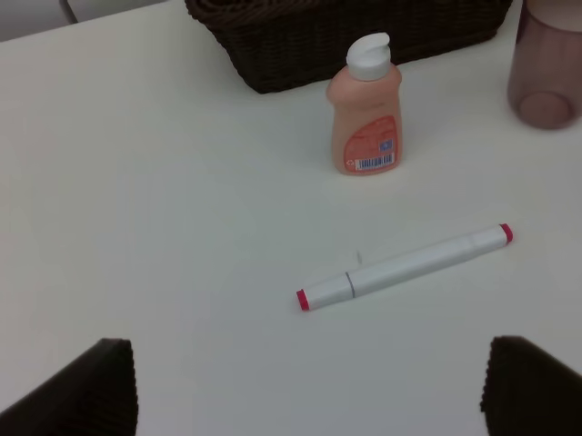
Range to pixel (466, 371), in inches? 13.7 in.
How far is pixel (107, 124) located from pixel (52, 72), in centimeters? 10.6 cm.
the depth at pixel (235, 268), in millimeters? 408 mm.
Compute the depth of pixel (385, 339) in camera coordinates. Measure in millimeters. 365 mm.
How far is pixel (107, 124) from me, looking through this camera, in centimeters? 50.8 cm.
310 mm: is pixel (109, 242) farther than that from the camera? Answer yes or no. Yes.
